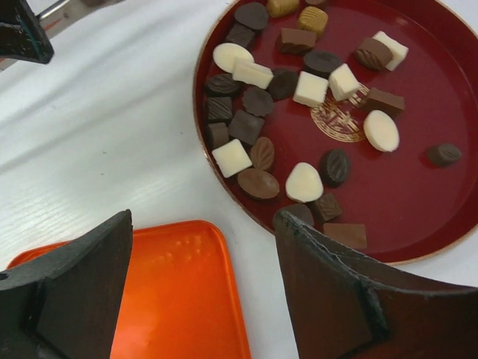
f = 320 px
Q1. If you slide a sheet of paper up over the printed photo from its bottom edge, which of the flat orange lid seen at (190, 299) or the chocolate seen at (309, 88) gets hidden first?
A1. the flat orange lid

Q2. Suppose a robot drags the round dark-red plate seen at (458, 194) a little to the right. Relative to the image, is that away from the centre or toward the centre?
A2. away from the centre

Q3. From the camera's angle, does the chocolate seen at (309, 88) head right if it's pushed at the flat orange lid seen at (190, 299)?
A3. no

